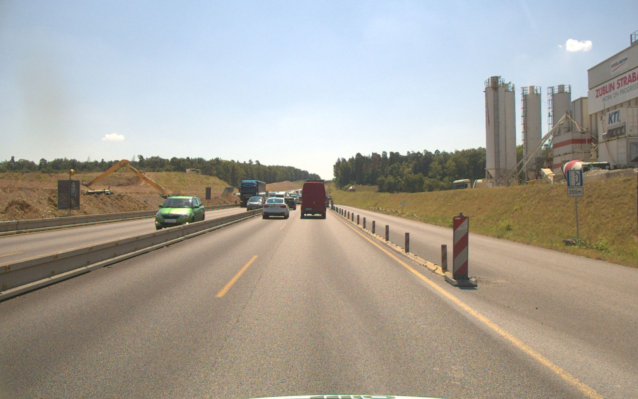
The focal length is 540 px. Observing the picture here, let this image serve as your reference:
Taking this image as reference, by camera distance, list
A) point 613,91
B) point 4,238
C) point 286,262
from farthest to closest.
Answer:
point 613,91, point 4,238, point 286,262

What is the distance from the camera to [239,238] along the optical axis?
20.0 m

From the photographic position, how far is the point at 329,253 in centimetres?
1520

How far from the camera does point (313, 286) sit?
370 inches

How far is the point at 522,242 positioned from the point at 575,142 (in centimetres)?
5311

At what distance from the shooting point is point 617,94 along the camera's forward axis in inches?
2477

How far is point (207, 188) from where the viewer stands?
69740 millimetres

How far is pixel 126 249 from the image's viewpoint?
43.2 feet

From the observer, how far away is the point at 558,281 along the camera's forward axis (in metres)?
10.3

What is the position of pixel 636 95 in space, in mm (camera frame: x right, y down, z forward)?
(34371, -10610, 59074)

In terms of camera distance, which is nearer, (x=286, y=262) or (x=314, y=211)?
(x=286, y=262)

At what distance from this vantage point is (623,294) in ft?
29.7

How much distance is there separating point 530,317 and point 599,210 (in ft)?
63.0

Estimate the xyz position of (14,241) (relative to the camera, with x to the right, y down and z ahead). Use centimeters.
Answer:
(-1039, 146, 1801)

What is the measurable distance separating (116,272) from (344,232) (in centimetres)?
1426

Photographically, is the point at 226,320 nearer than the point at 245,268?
Yes

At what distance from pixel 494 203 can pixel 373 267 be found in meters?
28.0

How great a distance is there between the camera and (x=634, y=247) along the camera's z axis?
17.2 metres

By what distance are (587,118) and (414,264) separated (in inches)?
2759

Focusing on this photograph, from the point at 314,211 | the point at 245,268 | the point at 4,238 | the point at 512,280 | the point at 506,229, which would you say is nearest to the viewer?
the point at 512,280

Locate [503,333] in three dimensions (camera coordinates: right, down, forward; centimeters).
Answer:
(210, 153, 628)

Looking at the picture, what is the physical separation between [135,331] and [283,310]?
204cm

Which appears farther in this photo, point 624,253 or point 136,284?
point 624,253
